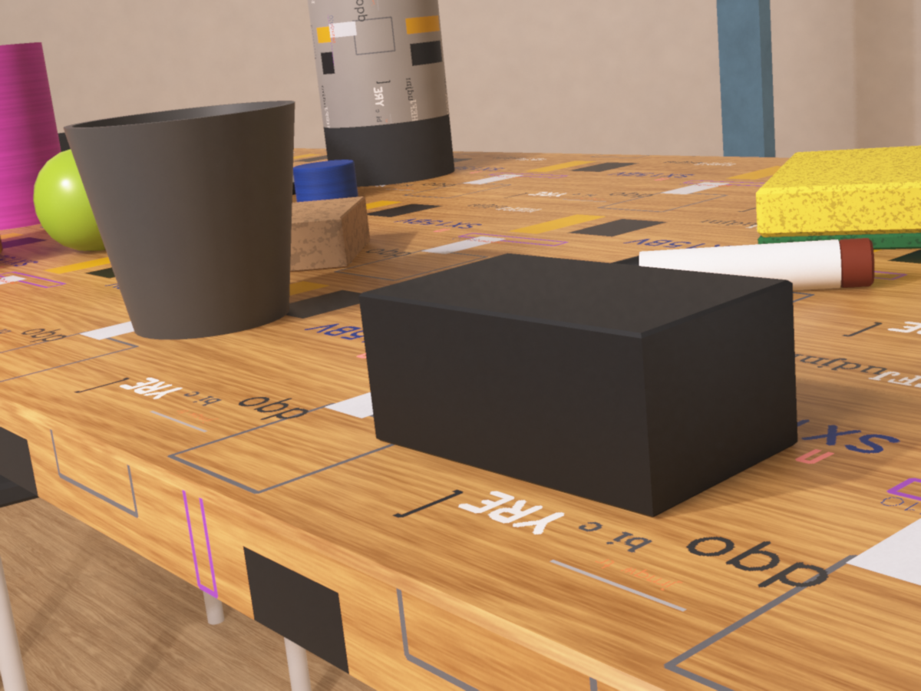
Input: How far is the cup near 194,213 from me, looking through this camera, in centimeters?
Output: 43.1 cm.
Input: How far is the box near 586,374 from me, looking through this camera, in centimeters?
Output: 25.5 cm.
Input: How far is the spot at pixel 263,480 from me, looking through this camera, in centimeters?
Output: 29.7 cm.
Input: How far is the spot at pixel 152,165 from me, looking through this camera, in centimeters?
Output: 42.4 cm.
Input: How far is the cylinder near 325,180 from me, looking through this camera, in centimeters?
Output: 76.7 cm.
Input: How far is the spot at pixel 573,570 from me, looking through this camera, in centimeters?
Output: 23.2 cm.
Input: Compute the depth of the spot at pixel 392,328 in camera coordinates. Answer in centimeters.
Output: 30.0 cm.
Input: What is the depth value of the spot at pixel 780,391, in centimeters?
Output: 27.6 cm.
